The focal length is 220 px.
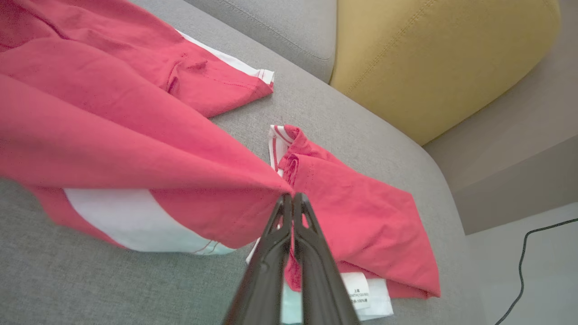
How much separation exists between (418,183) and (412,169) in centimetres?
2.9

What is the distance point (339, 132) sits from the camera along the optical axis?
32.6cm

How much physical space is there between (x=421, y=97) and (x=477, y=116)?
0.15m

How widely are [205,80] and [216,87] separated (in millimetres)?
13

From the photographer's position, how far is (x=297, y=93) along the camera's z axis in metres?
0.33

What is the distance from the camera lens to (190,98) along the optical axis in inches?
8.23

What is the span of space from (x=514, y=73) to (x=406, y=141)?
0.26m

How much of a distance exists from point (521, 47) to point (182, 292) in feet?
2.07

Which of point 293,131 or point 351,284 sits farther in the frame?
point 293,131

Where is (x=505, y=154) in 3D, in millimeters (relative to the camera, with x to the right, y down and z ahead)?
(432, -13, 432)

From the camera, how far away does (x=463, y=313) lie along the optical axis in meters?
0.25

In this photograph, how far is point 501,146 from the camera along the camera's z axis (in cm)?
44.4

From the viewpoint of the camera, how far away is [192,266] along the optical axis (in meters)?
0.16

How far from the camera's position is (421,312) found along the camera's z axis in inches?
8.85

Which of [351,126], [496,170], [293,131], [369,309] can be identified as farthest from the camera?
[496,170]

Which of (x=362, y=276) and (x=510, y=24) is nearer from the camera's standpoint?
(x=362, y=276)

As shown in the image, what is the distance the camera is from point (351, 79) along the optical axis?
1.727ft

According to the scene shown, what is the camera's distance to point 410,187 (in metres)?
0.34

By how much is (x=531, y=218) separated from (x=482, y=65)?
15.37 inches

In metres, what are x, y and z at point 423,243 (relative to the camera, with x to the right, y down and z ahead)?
(0.143, 0.088, 0.233)

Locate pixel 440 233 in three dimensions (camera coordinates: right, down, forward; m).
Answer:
(0.211, 0.101, 0.307)

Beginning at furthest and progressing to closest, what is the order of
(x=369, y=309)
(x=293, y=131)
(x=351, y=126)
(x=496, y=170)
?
(x=496, y=170), (x=351, y=126), (x=293, y=131), (x=369, y=309)
